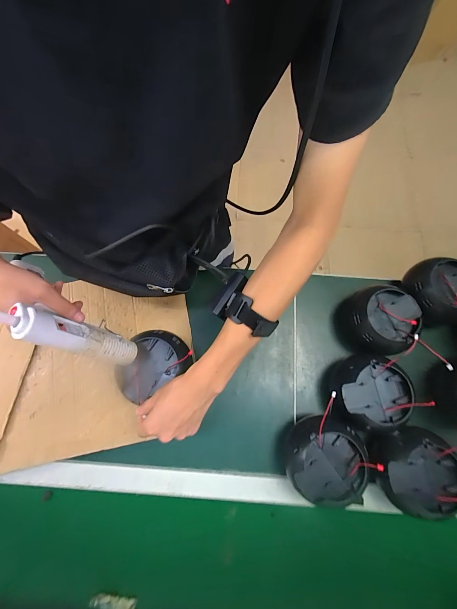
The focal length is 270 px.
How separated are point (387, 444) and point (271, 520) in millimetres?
239

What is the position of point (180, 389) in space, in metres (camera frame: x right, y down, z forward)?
(-0.063, 0.112, 0.354)

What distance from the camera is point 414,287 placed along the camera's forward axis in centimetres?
51.8

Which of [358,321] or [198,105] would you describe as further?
[358,321]

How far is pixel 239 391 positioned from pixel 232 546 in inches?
10.07

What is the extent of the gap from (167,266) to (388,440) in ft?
1.52

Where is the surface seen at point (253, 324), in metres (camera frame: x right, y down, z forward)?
(0.030, 0.025, 0.327)

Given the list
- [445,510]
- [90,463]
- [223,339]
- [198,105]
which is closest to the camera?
[198,105]

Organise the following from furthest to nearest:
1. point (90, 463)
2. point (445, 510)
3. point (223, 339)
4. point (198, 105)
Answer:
point (90, 463)
point (445, 510)
point (223, 339)
point (198, 105)

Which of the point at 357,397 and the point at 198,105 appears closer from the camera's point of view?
the point at 198,105

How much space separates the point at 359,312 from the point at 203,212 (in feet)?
1.12

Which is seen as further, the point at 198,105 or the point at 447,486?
the point at 447,486

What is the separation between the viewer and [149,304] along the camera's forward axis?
56.6 cm

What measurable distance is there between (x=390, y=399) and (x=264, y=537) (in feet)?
1.06

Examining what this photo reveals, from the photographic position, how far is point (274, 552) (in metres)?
0.46

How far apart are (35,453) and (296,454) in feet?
1.49

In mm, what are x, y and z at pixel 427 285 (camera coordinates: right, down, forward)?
(375, -36, 507)

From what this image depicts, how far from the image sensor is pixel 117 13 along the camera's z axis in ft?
0.52

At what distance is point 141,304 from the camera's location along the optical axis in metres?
0.56

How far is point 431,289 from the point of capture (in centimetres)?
51.7

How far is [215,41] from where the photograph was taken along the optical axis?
164mm

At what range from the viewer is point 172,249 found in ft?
1.33

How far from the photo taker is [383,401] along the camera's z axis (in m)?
0.45
